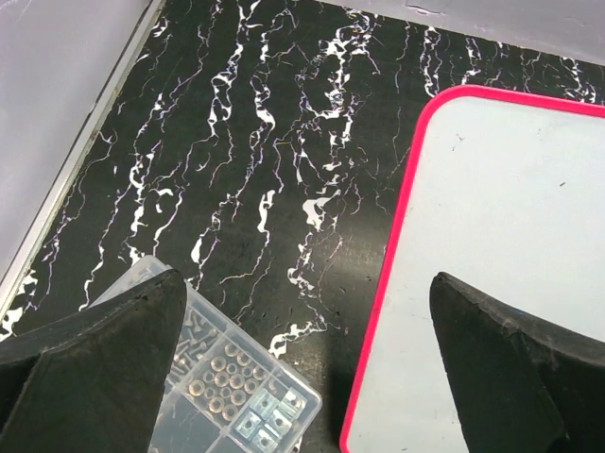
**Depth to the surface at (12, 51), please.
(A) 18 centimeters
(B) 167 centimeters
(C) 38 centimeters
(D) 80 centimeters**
C

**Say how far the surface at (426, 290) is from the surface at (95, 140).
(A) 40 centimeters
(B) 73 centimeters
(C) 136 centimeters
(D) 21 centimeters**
A

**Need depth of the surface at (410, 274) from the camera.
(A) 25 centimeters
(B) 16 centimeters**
A

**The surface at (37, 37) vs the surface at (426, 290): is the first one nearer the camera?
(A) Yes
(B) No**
B

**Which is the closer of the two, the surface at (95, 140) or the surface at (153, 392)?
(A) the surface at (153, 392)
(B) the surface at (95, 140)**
A

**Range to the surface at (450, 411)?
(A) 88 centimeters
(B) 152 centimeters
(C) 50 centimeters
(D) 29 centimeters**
D

